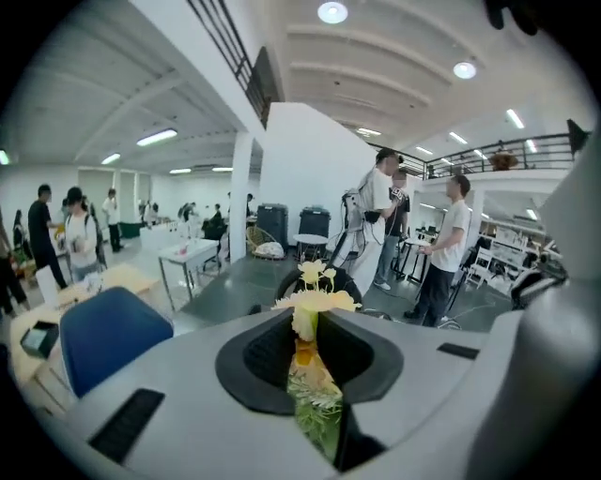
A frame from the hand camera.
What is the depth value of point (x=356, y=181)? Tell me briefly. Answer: Seen from the camera, point (x=356, y=181) lies at a depth of 3.07 metres.
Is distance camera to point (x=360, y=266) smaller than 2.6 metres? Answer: Yep
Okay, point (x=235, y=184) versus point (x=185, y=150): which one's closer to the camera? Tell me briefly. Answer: Of point (x=235, y=184) and point (x=185, y=150), the one in front from the camera's view is point (x=235, y=184).
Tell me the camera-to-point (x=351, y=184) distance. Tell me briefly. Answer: Point (x=351, y=184) has a depth from the camera of 3.09 metres.
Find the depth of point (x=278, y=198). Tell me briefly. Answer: The depth of point (x=278, y=198) is 3.14 metres.
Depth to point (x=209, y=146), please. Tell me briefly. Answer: The estimated depth of point (x=209, y=146) from the camera is 3.00 metres.
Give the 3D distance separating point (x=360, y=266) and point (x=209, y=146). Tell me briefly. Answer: distance from point (x=360, y=266) to point (x=209, y=146) is roughly 4.41 metres
